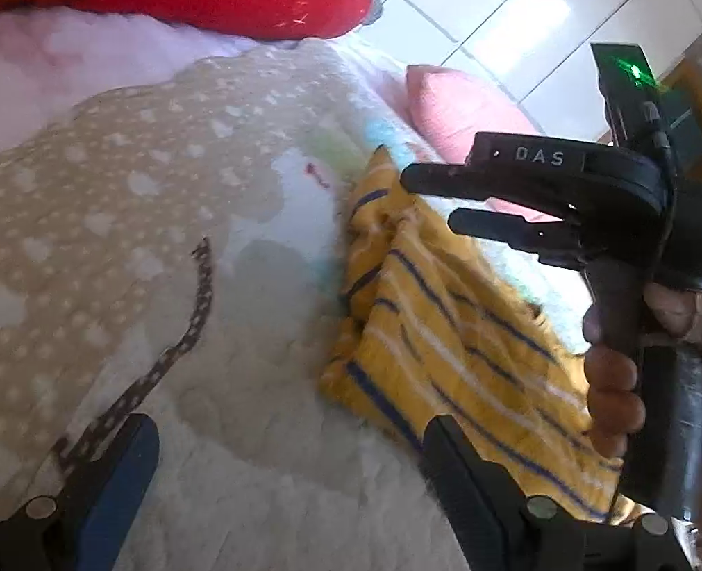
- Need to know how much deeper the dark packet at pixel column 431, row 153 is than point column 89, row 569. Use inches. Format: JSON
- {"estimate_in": null}
